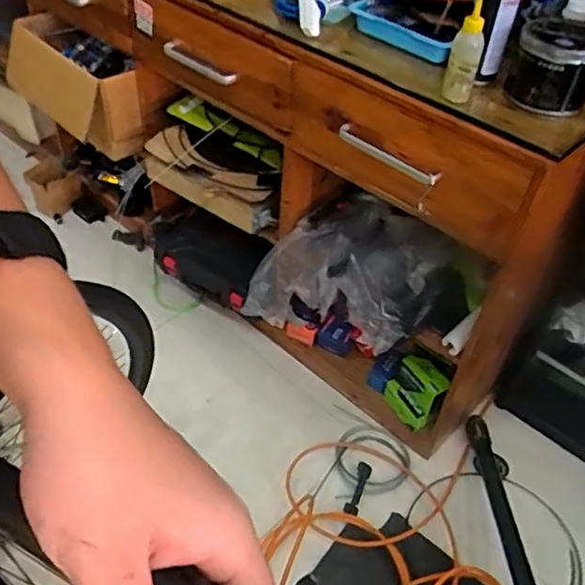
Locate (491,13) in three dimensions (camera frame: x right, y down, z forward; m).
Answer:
(0.323, -0.453, 1.016)

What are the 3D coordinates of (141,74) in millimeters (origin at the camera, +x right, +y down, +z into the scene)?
(-370, -534, 1528)

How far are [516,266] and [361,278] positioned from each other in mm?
312

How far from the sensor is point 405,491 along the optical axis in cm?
138.4

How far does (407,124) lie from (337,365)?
0.72m

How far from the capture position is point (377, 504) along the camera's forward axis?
1.37 m

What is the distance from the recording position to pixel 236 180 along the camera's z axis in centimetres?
143.1

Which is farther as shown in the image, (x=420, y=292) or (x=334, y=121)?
(x=420, y=292)

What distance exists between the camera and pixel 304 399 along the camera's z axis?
157.8 cm

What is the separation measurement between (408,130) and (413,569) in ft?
2.83

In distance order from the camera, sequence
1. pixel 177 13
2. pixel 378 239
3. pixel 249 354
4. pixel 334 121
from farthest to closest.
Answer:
pixel 249 354
pixel 378 239
pixel 177 13
pixel 334 121

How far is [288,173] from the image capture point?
132.1 centimetres

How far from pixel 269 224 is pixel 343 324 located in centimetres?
31.1

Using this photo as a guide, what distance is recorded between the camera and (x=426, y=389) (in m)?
1.39

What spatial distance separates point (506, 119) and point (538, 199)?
0.14m

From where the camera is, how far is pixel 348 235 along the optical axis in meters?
1.41

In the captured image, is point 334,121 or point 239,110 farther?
point 239,110

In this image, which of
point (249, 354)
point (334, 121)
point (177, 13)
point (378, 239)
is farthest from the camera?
point (249, 354)

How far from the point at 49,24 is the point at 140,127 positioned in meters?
0.41

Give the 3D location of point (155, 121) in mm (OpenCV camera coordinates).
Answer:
(-340, -424, 1546)

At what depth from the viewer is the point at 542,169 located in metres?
0.92

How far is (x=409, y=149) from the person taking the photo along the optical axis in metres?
1.04
